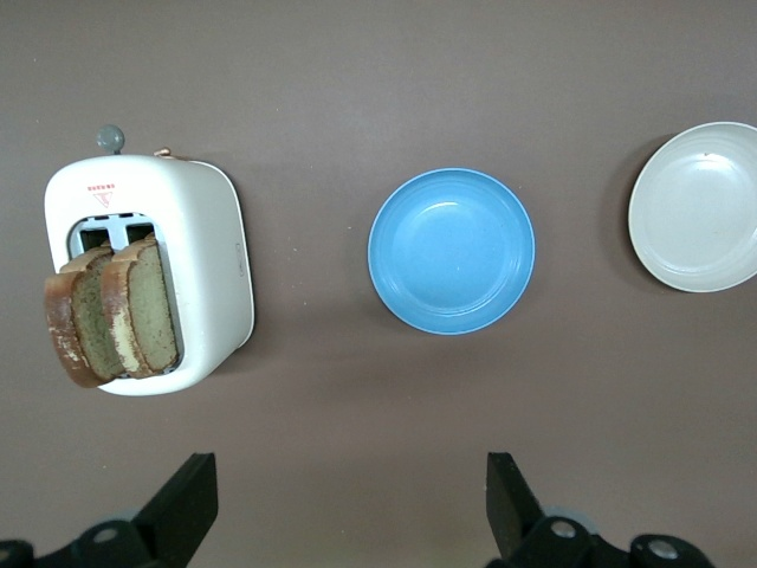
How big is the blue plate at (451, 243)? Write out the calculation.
Actual size ~ 20.0 cm
Edge pixels: (451, 168), (451, 334)
Size in pixels = 334 - 168 = 166 px
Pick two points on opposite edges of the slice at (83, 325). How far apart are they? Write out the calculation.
Actual size ~ 10.7 cm
Edge pixels: (77, 257), (89, 387)
Size in pixels = sqrt((89 - 77)**2 + (387 - 257)**2) = 131 px
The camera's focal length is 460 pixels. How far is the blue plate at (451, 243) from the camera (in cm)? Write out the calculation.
Depth = focal length * actual size / size in pixels = 460 * 20.0 / 166 = 55.4 cm
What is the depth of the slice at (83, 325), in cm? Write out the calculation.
Depth = focal length * actual size / size in pixels = 460 * 10.7 / 131 = 37.6 cm
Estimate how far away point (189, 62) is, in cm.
52.4
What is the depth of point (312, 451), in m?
0.62
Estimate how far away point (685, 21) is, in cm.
51.7
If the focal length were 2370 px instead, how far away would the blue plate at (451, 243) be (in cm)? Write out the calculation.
Depth = focal length * actual size / size in pixels = 2370 * 20.0 / 166 = 285.5 cm
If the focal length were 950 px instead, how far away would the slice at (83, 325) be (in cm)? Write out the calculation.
Depth = focal length * actual size / size in pixels = 950 * 10.7 / 131 = 77.6 cm
